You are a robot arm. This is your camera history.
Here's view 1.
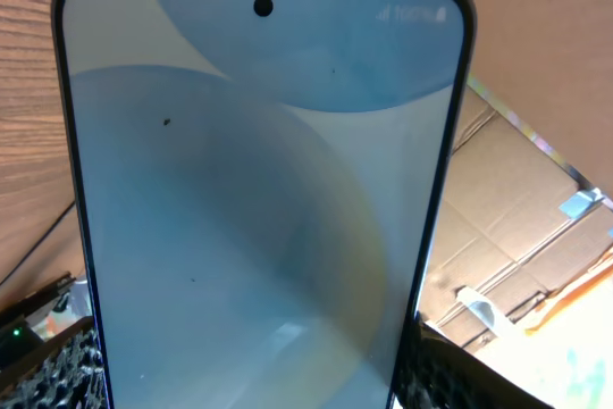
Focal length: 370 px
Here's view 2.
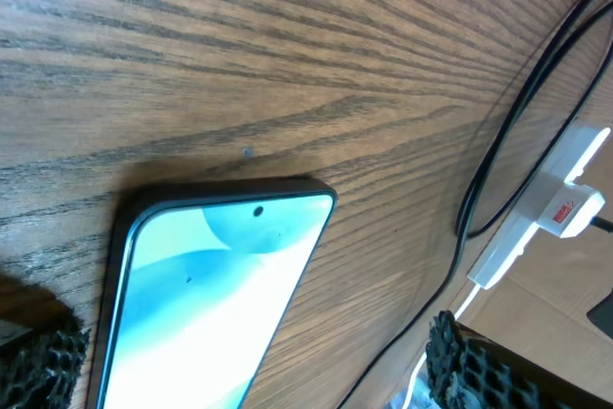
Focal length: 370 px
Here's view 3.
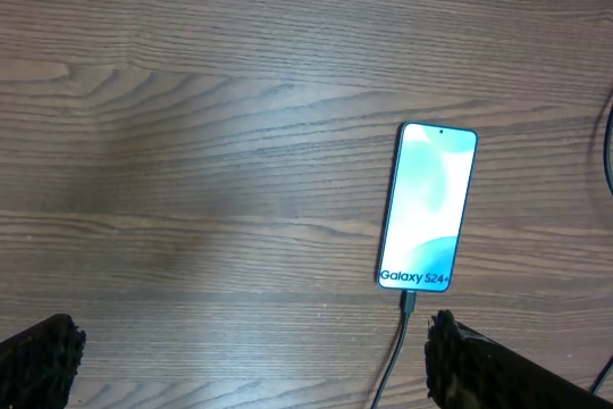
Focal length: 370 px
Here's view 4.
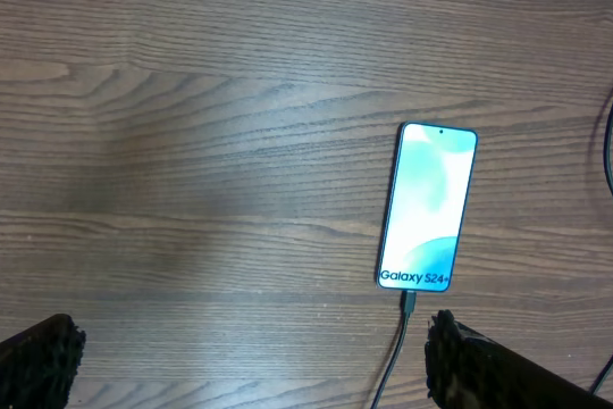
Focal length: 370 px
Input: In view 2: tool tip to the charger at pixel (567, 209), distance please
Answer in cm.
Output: That's about 40.1 cm.
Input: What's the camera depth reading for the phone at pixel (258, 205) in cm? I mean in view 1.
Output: 7.7 cm, roughly.
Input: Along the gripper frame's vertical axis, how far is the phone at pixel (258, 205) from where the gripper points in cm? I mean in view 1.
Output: Should be 3.8 cm up.
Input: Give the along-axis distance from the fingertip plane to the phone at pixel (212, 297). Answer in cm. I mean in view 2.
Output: That'd be 1.9 cm.
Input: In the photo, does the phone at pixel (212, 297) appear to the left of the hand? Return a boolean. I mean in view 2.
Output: True
